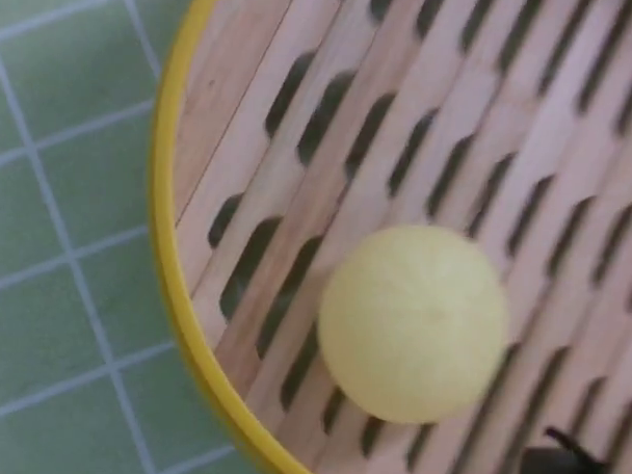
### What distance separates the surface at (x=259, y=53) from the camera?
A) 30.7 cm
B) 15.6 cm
A

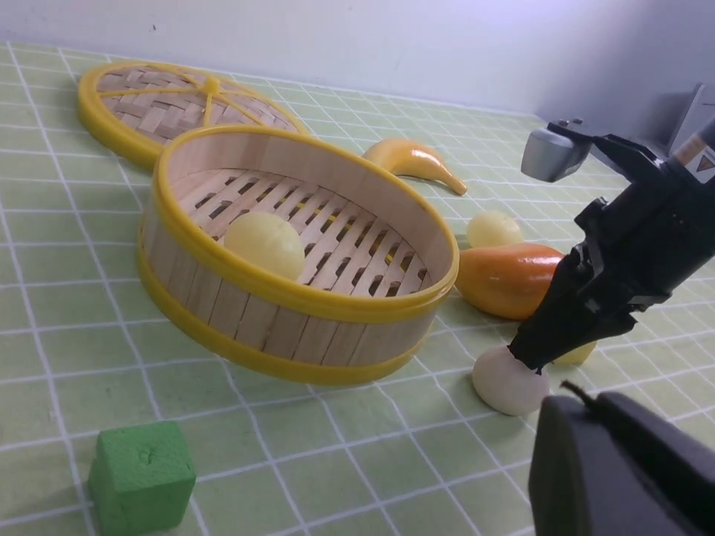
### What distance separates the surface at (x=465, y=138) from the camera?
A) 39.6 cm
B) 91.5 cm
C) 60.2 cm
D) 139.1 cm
B

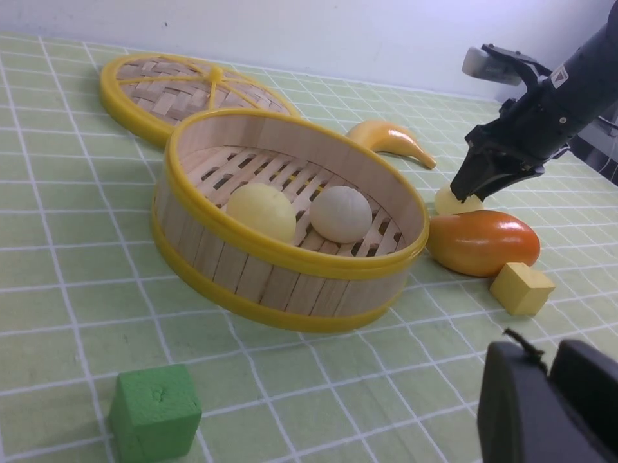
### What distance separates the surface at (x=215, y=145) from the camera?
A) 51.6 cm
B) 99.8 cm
A

